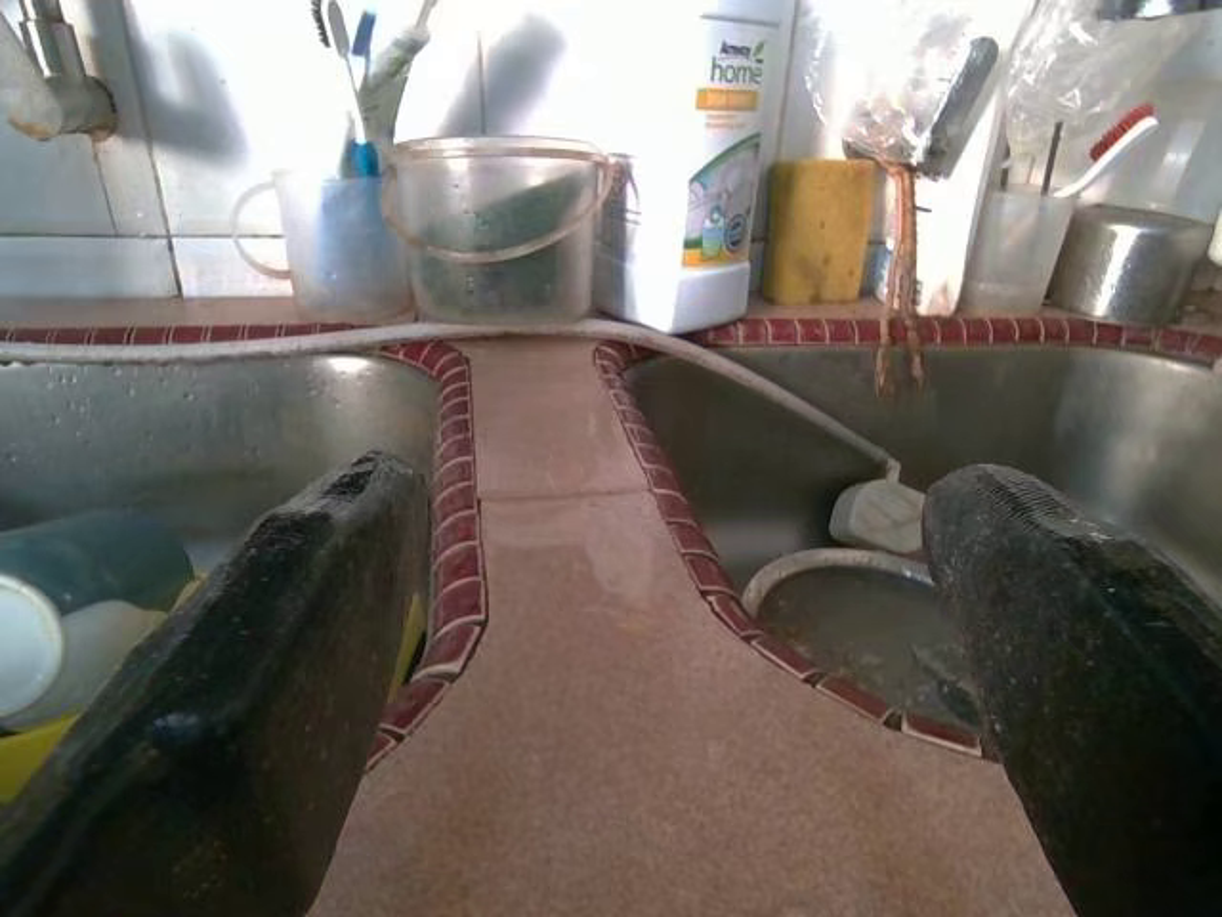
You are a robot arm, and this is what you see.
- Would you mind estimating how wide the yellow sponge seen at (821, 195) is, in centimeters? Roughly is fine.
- 6 centimeters
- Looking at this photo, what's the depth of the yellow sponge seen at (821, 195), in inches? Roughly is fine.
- 19 inches
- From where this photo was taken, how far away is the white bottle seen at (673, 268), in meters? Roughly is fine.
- 0.42 meters
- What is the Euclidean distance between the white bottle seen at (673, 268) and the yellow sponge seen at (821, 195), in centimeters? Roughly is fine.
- 13 centimeters
